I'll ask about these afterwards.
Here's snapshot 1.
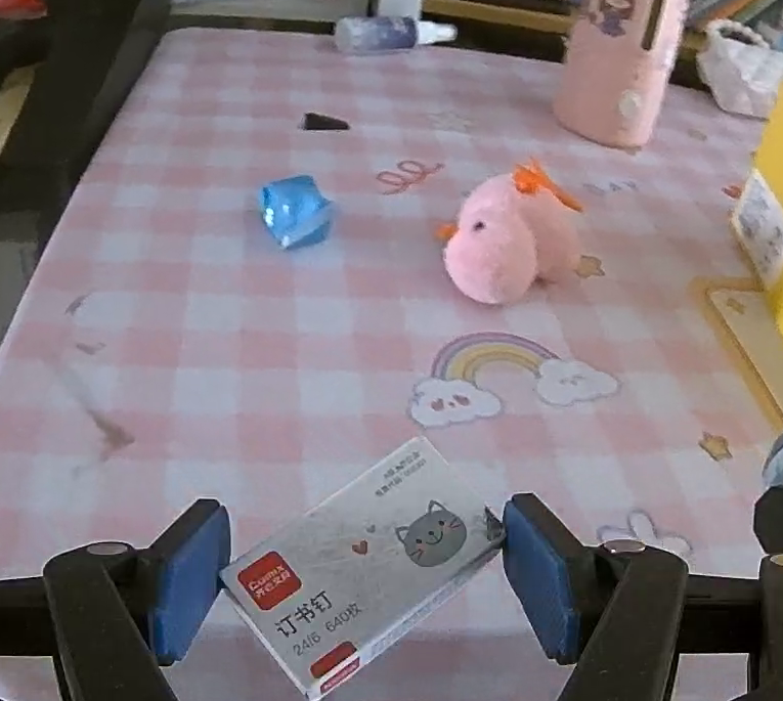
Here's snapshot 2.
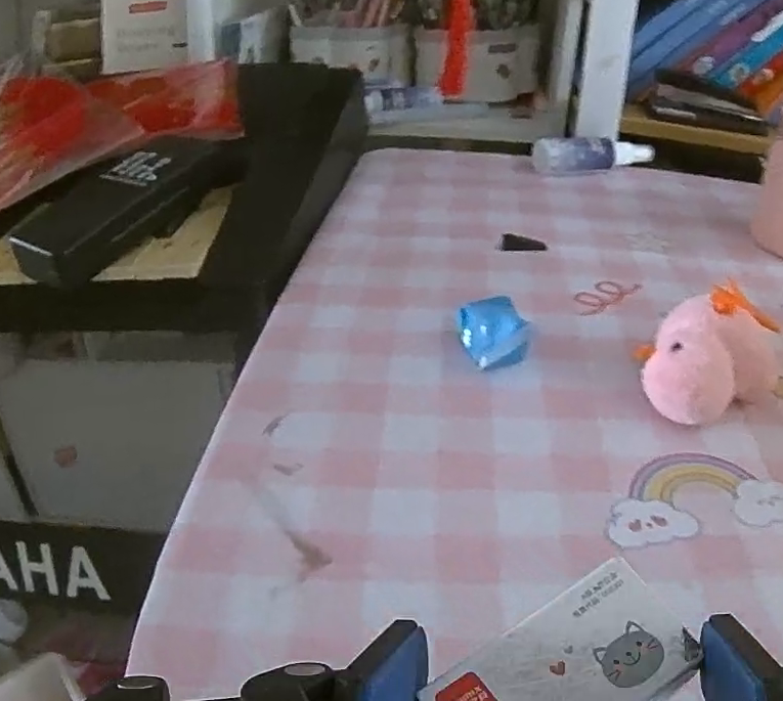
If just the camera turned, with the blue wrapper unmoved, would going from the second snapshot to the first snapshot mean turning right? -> Yes
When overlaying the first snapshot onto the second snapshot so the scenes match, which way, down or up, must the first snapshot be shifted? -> Down
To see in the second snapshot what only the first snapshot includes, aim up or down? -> Down
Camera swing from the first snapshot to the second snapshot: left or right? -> Left
